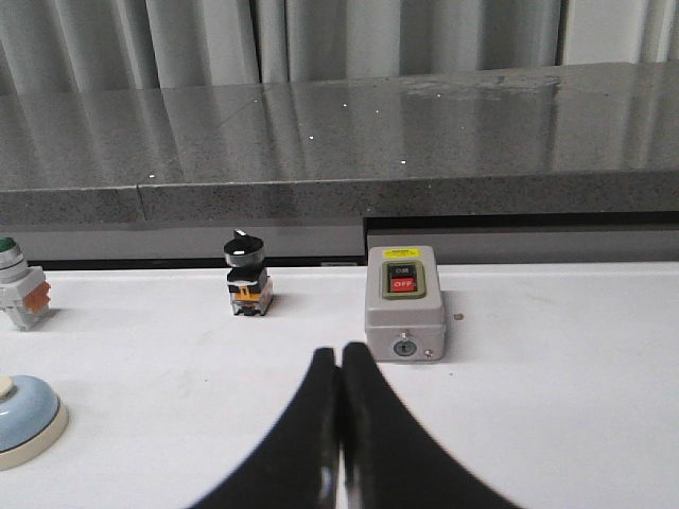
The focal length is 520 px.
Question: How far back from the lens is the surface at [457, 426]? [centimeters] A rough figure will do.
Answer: approximately 34 cm

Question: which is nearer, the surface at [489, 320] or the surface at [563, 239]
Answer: the surface at [489, 320]

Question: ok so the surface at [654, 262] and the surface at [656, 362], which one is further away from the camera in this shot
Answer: the surface at [654, 262]

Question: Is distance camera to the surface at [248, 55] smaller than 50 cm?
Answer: no

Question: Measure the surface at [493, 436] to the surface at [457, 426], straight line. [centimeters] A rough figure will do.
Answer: approximately 2 cm

